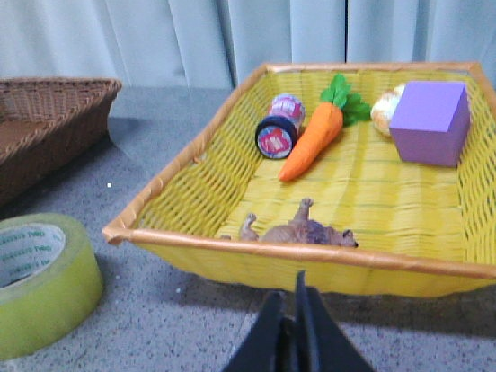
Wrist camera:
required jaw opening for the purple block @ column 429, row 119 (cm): 8.4
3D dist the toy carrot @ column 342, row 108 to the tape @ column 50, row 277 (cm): 38.6
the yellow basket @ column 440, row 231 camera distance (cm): 38.4
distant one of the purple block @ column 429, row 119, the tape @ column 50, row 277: purple block
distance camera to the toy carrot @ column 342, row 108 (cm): 56.2
